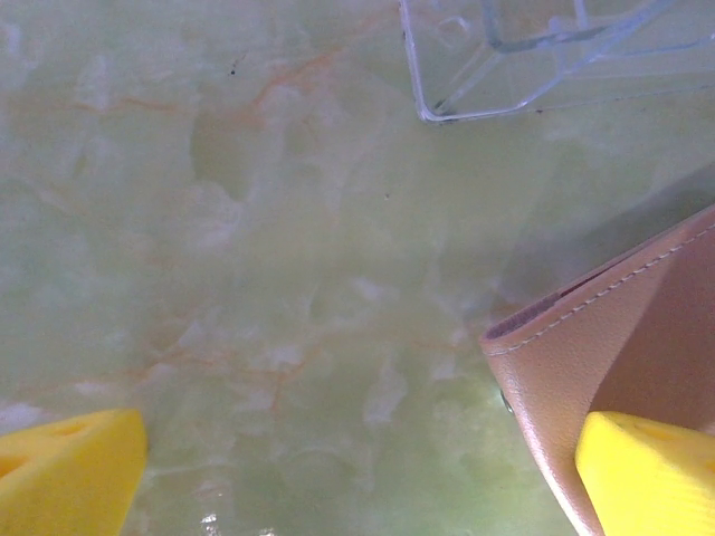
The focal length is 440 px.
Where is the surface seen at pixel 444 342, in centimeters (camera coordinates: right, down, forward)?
(2.0, 1.7, 9.9)

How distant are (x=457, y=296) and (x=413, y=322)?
0.01m

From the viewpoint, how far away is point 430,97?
0.10 meters

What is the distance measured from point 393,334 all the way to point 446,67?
2.44 inches

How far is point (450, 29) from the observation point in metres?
0.10

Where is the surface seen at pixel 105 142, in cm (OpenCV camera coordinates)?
(-5.5, -2.8, 9.6)

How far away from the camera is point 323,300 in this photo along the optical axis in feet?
0.32

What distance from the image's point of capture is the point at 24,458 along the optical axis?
6.9 cm

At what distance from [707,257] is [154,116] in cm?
12.3

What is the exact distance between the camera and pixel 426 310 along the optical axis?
99 millimetres

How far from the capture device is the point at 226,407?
0.10 meters

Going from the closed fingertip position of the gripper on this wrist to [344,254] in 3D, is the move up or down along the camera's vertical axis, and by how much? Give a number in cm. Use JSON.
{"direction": "up", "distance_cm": 3.3}

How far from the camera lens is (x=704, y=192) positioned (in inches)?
4.04

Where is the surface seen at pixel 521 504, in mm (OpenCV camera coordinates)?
(37, 54, 100)

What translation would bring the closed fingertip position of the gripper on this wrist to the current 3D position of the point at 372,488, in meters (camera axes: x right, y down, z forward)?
(0.002, 0.020, 0.003)

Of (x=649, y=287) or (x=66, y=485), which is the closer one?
(x=66, y=485)

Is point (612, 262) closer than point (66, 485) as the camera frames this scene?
No

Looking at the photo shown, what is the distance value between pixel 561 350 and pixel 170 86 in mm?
102

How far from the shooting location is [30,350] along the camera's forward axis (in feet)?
0.31

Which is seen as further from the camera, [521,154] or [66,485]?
[521,154]

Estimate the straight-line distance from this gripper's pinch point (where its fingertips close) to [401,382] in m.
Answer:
0.01

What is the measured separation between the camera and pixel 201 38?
0.319ft

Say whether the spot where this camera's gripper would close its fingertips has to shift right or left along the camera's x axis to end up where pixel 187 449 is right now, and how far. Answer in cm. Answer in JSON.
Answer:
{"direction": "left", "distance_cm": 3.9}

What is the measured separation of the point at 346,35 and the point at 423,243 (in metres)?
0.05

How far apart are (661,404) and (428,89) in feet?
0.28
